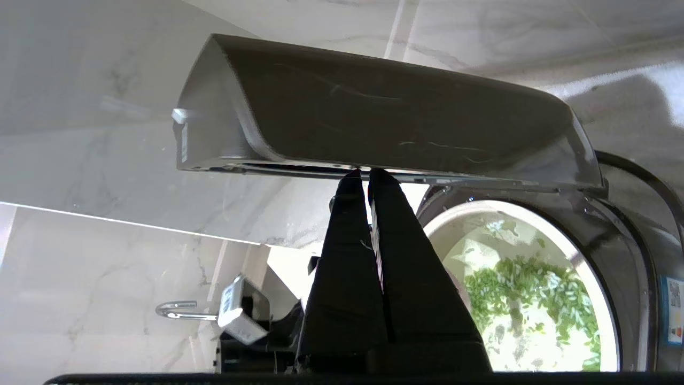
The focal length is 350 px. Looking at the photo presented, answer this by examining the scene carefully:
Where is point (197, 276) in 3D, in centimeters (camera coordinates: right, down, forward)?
(-49.3, 28.4, 116.2)

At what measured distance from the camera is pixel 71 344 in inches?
39.85

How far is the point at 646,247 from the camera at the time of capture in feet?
0.708

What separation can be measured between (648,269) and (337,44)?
1.799 ft

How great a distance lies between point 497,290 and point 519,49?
31.5 cm

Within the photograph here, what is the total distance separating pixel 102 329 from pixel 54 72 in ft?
2.743

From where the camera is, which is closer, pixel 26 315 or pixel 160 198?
pixel 160 198

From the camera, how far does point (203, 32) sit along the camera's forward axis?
634mm

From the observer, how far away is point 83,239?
983 mm

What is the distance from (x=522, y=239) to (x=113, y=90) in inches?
26.03

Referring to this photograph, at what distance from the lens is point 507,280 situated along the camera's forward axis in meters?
0.387

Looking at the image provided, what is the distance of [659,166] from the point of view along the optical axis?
0.329 m

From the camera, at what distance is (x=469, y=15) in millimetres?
414

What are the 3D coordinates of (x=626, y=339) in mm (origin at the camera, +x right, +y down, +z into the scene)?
(170, 88, 205)

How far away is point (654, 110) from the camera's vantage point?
1.124 ft

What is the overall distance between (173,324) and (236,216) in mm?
676

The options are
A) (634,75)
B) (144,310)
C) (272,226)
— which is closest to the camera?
(634,75)

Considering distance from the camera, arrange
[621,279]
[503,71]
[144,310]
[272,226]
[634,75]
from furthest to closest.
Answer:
[144,310], [272,226], [503,71], [634,75], [621,279]

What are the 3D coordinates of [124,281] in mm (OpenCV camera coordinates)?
(-673, 274, 1054)

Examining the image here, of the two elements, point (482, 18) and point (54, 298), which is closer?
point (482, 18)

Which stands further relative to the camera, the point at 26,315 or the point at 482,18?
the point at 26,315

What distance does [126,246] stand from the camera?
1041 millimetres

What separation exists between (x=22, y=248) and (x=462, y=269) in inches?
44.25
